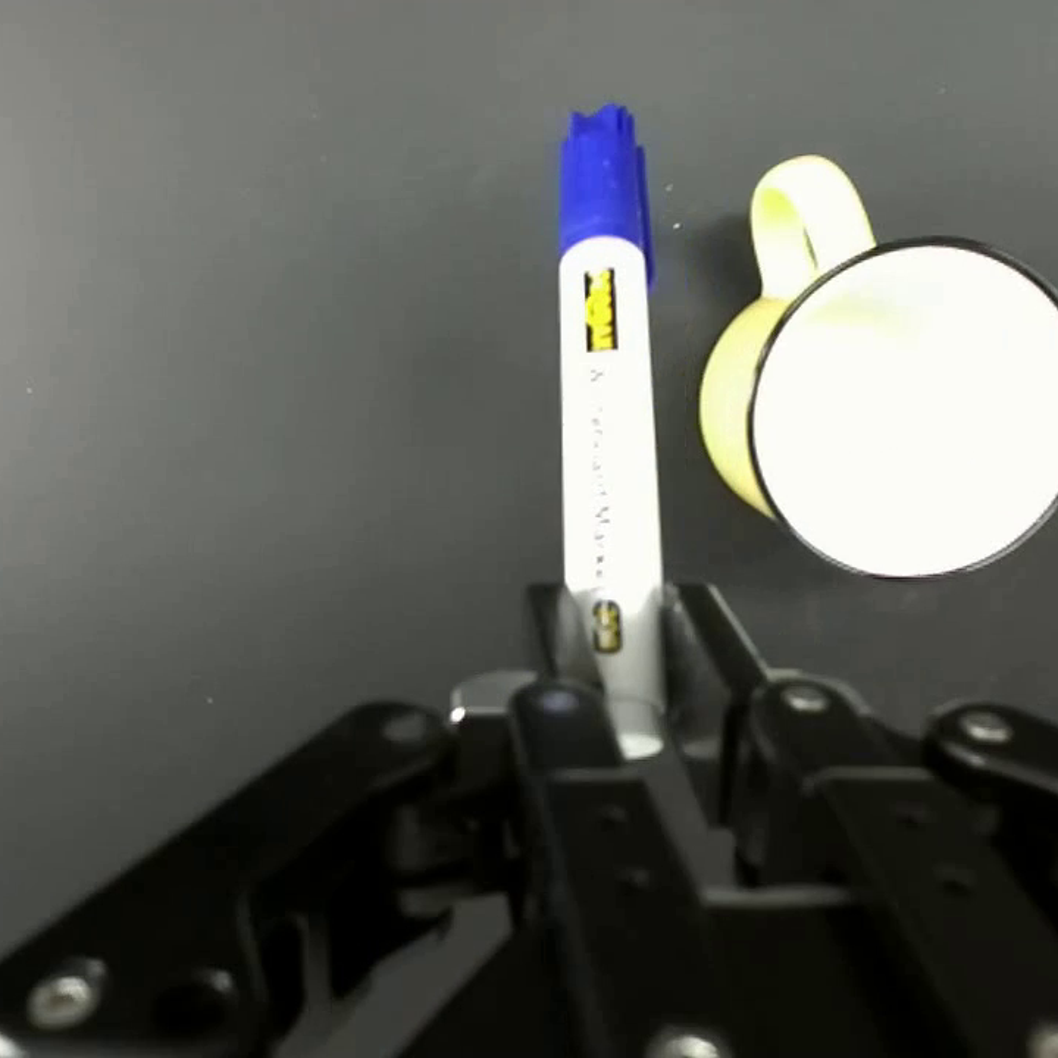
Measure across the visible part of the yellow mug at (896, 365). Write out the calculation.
True span ≈ 9.3 cm
Edge pixels: (802, 543), (963, 239)
Span in the image = √((963 - 802)² + (543 - 239)²) = 344 px
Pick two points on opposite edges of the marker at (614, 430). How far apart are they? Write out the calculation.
True span ≈ 1.5 cm
Edge pixels: (562, 432), (652, 430)
Span in the image = √((652 - 562)² + (432 - 430)²) = 90 px
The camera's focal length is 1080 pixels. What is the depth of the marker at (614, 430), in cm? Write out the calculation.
Depth = focal length · true span / span in the image = 1080 · 1.5 / 90 = 18.0 cm
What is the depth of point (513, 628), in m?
0.404
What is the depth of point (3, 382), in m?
0.390
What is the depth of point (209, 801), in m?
0.418
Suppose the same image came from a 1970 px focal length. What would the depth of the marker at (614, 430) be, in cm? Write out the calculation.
Depth = focal length · true span / span in the image = 1970 · 1.5 / 90 = 32.8 cm
